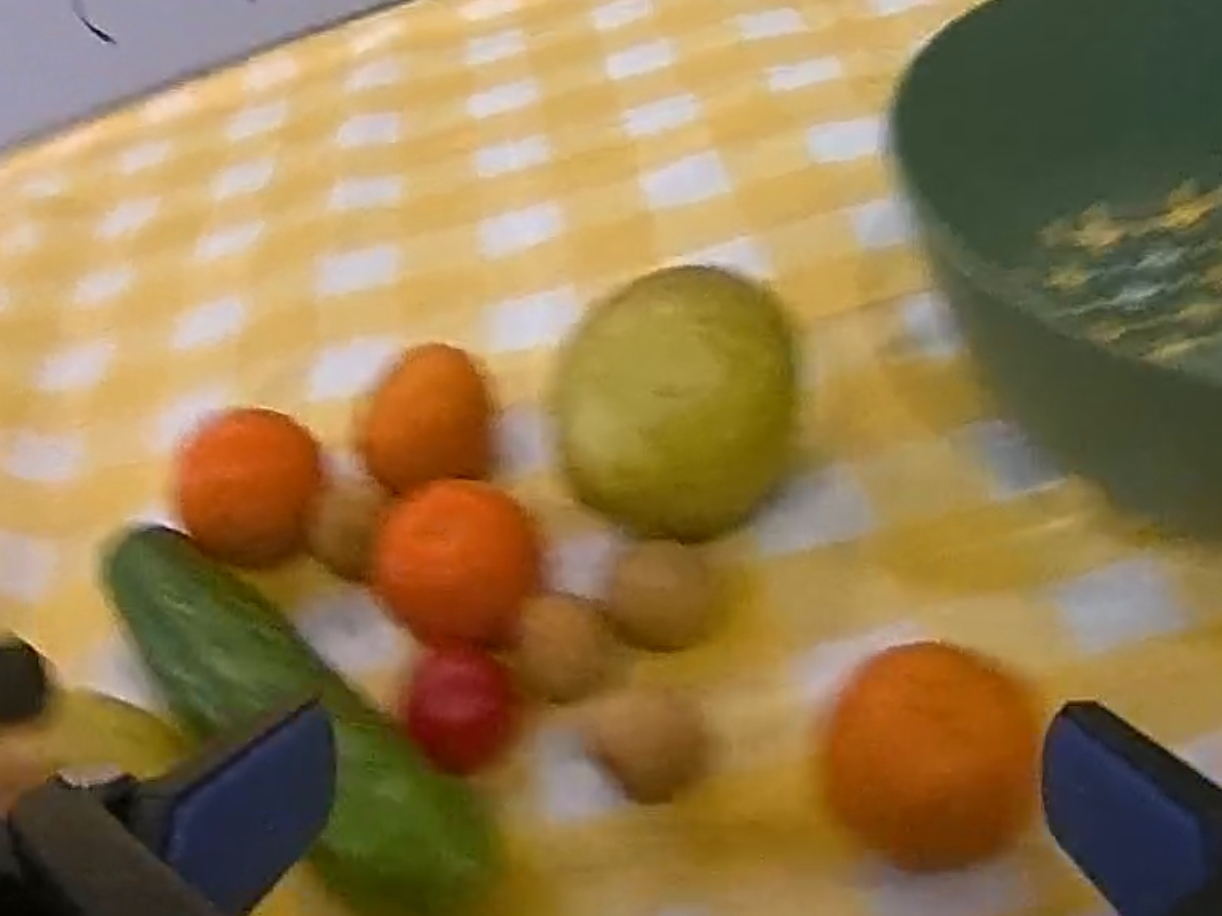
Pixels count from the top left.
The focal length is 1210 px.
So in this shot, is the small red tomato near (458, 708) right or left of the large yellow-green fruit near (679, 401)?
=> left
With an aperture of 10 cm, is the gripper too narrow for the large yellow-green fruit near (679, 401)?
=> No.
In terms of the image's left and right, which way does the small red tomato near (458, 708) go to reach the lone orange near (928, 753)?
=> right
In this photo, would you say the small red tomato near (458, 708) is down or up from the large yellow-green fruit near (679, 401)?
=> down
